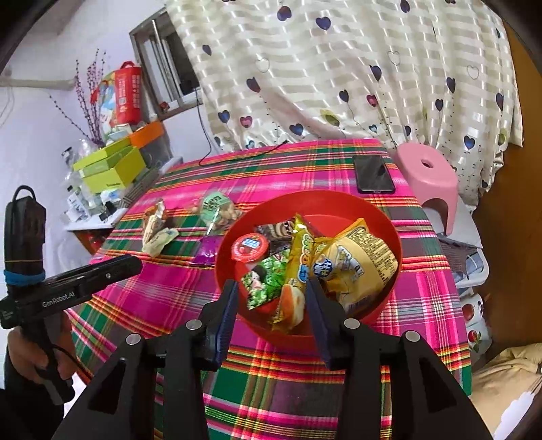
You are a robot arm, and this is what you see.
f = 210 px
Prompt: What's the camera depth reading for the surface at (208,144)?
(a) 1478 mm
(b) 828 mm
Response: b

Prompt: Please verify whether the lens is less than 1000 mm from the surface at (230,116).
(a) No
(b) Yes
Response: b

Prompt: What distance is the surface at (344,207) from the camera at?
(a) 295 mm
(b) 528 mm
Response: a

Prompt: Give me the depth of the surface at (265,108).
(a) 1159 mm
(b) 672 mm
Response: b

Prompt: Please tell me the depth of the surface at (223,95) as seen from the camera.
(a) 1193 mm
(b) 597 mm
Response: b

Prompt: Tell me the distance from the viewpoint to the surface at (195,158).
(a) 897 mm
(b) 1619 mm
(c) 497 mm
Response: a

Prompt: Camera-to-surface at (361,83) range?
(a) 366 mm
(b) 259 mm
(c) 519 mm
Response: c

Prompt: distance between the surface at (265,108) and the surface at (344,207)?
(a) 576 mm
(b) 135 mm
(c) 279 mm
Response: a

